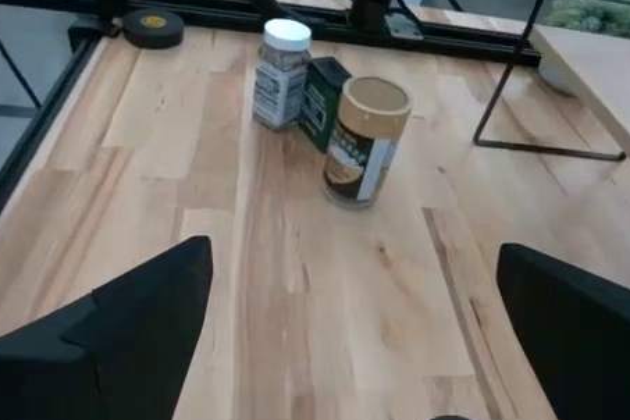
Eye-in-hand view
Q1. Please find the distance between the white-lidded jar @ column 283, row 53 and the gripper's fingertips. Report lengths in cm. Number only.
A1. 35.4

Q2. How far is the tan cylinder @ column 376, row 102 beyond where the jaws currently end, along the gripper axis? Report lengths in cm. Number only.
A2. 28.0

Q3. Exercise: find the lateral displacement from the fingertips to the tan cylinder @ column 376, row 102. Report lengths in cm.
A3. right 4.1

